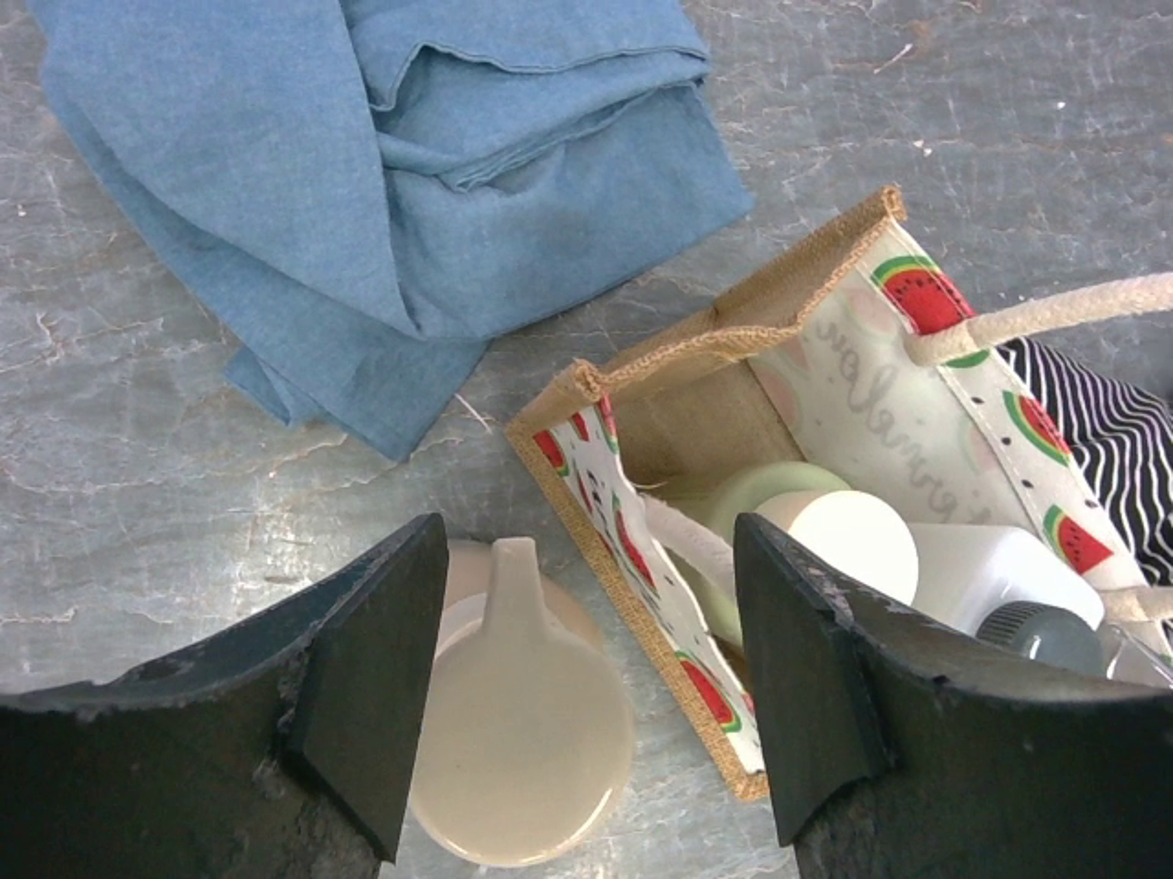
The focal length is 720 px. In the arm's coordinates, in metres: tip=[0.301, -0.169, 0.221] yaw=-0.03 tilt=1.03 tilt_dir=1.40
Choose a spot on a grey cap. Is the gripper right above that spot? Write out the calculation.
Grey cap: pixel (1045, 632)
Going straight down, the gripper lands at: (493, 532)
Offset right in the image ≈ 0.139 m
Offset up in the image ≈ -0.031 m
Image right, in the arm's axes = (cos(yaw), sin(yaw)) = (cos(-0.03), sin(-0.03)) = (1.000, -0.030)
Image up, in the arm's axes = (-sin(yaw), cos(yaw)) = (0.030, 1.000)
Move = offset right × image right + offset up × image up = 0.139 × (1.000, -0.030) + (-0.031) × (0.030, 1.000) = (0.138, -0.035) m
Target = tip + move = (0.301, -0.169) + (0.138, -0.035) = (0.439, -0.204) m
Distance to move = √(0.138² + (-0.035)²) = 0.142 m
Lined up (within 0.02 m)? 0.142 ≥ 0.02, so no
